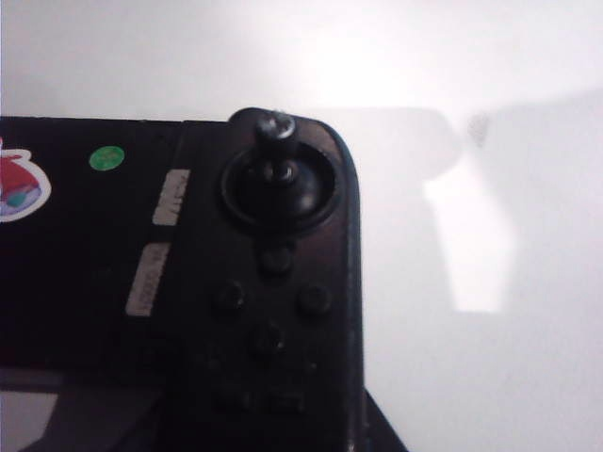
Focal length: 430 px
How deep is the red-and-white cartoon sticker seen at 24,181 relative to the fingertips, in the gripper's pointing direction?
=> 1.9 in along the approach axis.
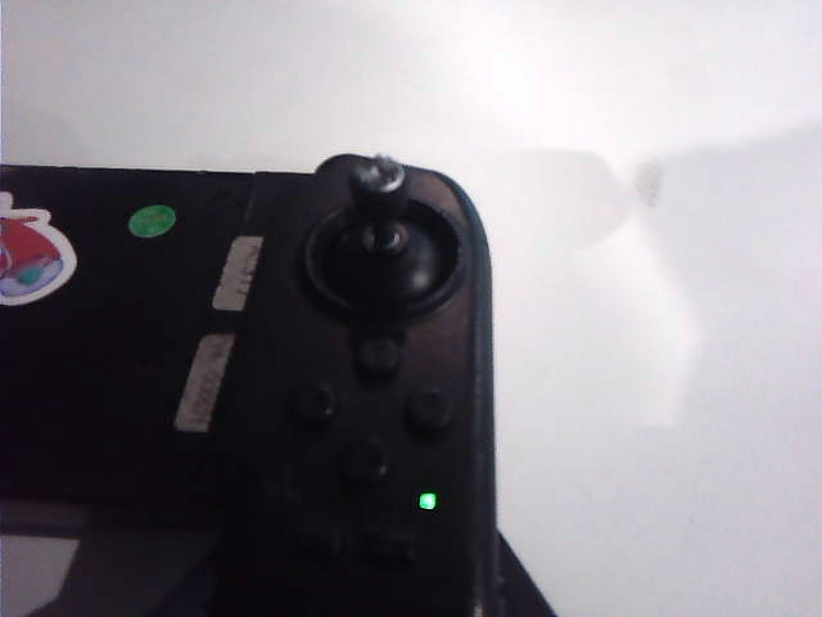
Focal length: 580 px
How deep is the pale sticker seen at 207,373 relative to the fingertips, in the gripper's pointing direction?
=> 0.8 in along the approach axis.
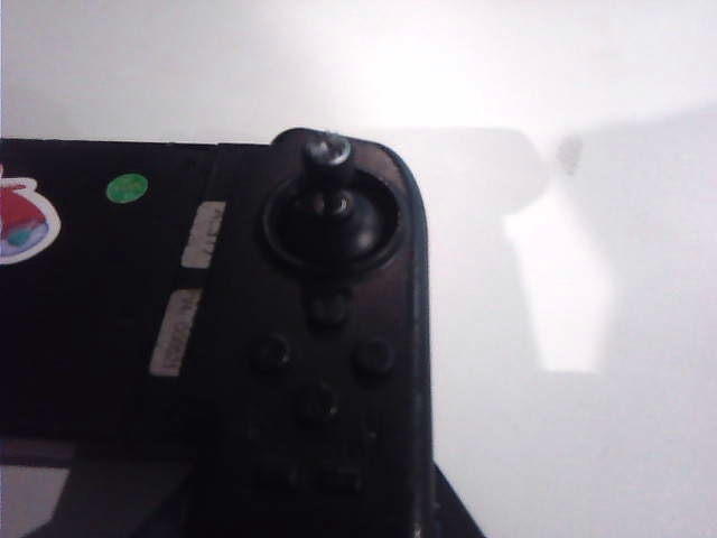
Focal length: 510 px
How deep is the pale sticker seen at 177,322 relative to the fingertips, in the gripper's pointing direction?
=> 0.8 in along the approach axis.
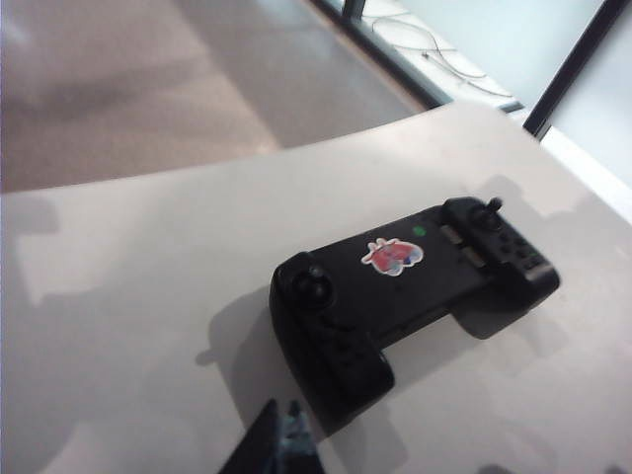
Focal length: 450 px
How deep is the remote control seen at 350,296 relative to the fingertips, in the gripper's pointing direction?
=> 6.9 in along the approach axis.
